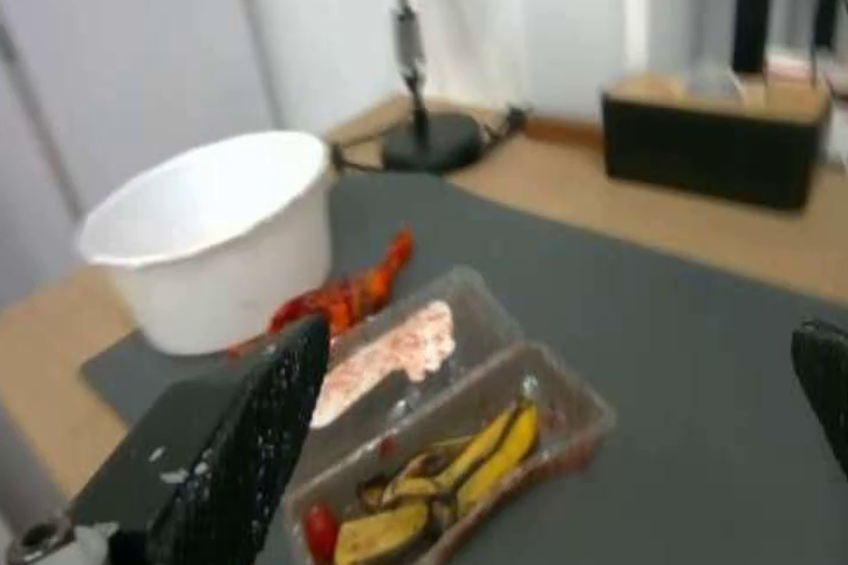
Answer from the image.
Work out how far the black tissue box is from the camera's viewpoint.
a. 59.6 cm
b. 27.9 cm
a. 59.6 cm
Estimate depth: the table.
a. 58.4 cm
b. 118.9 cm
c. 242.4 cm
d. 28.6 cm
a. 58.4 cm
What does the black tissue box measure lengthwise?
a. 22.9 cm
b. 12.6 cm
a. 22.9 cm
